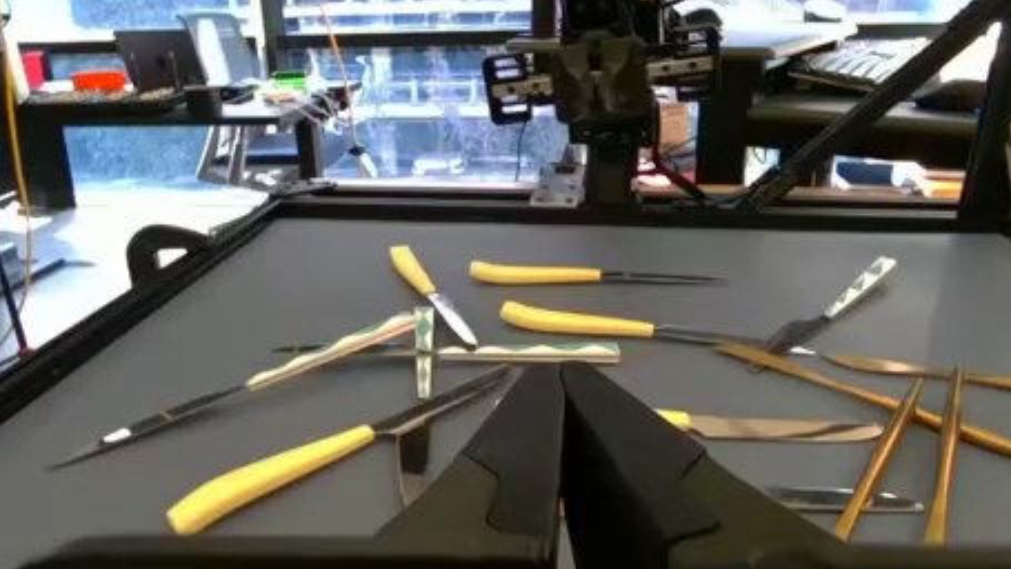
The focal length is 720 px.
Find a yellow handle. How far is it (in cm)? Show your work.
Location: (269, 472)
Edge pixels: (172, 522), (362, 424)
Size in the image = √((362 - 172)² + (522 - 424)²) = 214 px
True size ≈ 10.5 cm
Depth = focal length × true size / size in the image = 720 × 10.5 / 214 = 35.3 cm
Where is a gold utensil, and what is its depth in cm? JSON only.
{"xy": [981, 436], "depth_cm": 38.6}
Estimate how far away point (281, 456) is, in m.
0.367
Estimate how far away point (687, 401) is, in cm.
43.2
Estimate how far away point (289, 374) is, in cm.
46.3
